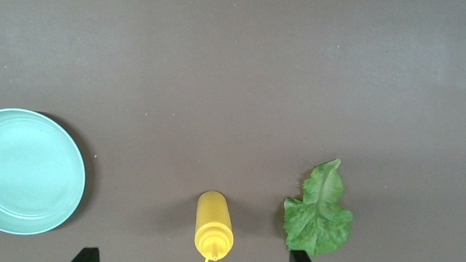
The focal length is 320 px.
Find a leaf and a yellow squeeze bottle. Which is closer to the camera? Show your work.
Leaf: at (318, 222), depth ≈ 53.1 cm
Yellow squeeze bottle: at (213, 234), depth ≈ 38.5 cm
Depths: 38.5 < 53.1
Answer: yellow squeeze bottle
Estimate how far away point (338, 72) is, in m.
0.506
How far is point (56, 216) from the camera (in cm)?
51.0
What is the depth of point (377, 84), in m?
0.511
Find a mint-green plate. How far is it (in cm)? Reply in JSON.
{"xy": [19, 169], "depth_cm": 50.7}
